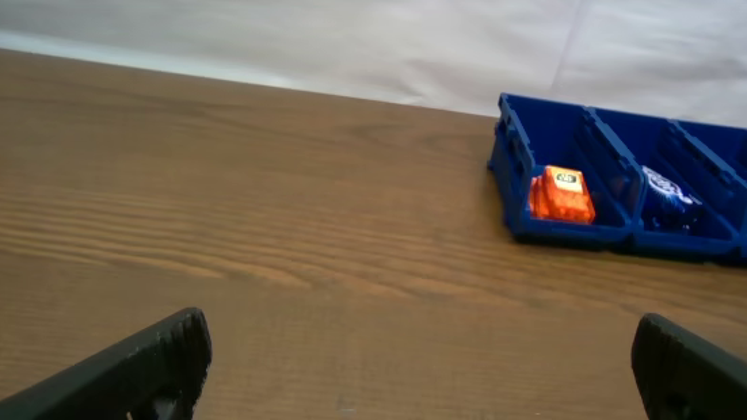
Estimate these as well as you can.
distance, fingertips to the orange candy at column 559, row 198: 32 cm.
